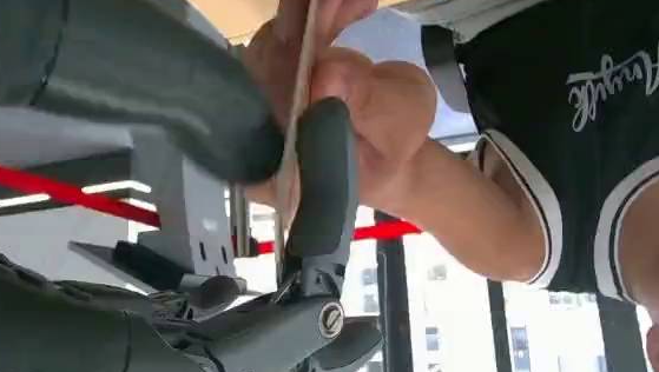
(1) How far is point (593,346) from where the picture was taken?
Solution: around 323.5 cm
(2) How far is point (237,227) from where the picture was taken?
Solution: around 158.3 cm
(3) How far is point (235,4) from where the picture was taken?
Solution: around 57.0 cm
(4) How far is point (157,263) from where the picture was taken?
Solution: around 121.4 cm
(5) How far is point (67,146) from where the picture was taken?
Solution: around 318.6 cm
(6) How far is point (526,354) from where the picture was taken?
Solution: around 331.9 cm
